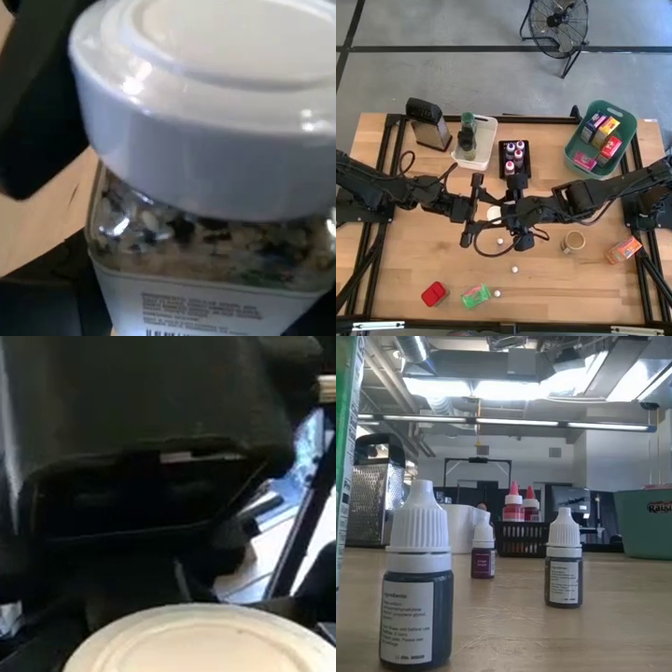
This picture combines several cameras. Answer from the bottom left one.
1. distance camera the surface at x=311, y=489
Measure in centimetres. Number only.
59.0
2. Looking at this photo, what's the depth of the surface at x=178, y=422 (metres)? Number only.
0.097
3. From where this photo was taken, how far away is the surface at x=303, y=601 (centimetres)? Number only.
16.3
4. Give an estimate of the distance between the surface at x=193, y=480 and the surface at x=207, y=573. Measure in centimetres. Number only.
4.0
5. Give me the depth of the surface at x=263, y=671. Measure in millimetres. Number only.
81
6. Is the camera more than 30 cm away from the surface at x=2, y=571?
No
